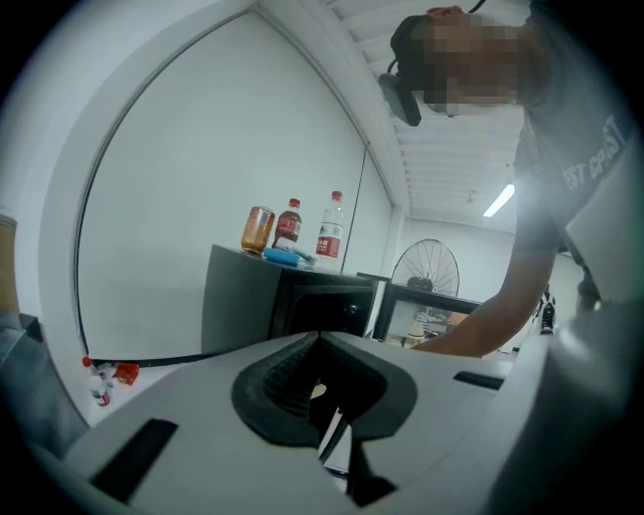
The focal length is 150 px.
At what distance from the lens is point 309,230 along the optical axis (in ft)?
3.555

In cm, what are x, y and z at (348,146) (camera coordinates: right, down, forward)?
(27.3, -110.6, 130.3)

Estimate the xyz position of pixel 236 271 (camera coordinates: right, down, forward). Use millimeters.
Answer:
(-144, 24, 240)

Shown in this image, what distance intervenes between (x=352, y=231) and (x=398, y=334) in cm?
131.8

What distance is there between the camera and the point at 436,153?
63.55 inches

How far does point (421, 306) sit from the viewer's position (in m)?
0.389

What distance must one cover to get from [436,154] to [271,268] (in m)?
2.712

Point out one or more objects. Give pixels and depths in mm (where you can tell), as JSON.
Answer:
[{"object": "fridge", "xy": [323, 299]}, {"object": "fan", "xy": [426, 271]}, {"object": "jar", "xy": [259, 230], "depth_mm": 351}]

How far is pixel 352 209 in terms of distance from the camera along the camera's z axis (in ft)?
5.100

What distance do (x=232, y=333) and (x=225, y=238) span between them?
0.555 m

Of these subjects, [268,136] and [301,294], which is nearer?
[301,294]

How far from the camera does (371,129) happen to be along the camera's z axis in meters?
1.372

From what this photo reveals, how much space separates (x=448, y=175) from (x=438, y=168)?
25.9 centimetres

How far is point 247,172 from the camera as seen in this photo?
65.0 centimetres

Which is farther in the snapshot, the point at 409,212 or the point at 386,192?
the point at 409,212

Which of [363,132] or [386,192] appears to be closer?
[363,132]

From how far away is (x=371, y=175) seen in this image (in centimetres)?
184.0

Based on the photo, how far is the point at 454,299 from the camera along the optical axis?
343mm
